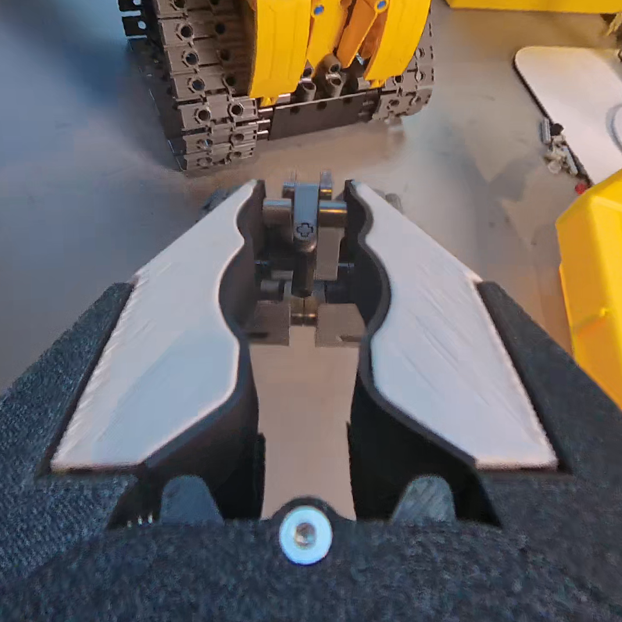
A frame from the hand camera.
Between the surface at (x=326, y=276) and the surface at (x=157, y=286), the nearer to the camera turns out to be the surface at (x=157, y=286).
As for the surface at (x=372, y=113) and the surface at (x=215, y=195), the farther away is the surface at (x=372, y=113).
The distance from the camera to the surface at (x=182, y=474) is seven centimetres.
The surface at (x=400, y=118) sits twenty-nine centimetres from the camera.
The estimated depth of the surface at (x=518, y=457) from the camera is seven centimetres.
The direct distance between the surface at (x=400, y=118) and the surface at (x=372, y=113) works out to four centimetres.
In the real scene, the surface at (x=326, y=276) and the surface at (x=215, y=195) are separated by ten centimetres, point to point.
